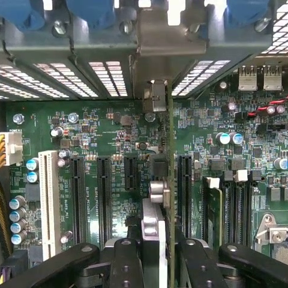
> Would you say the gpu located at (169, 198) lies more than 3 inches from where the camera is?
Yes.
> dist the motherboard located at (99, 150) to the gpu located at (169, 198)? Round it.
3 inches.
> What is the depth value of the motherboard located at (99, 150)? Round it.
7 inches.
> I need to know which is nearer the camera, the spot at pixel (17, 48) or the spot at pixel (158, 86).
The spot at pixel (17, 48).
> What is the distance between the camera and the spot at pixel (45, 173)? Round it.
7 inches.
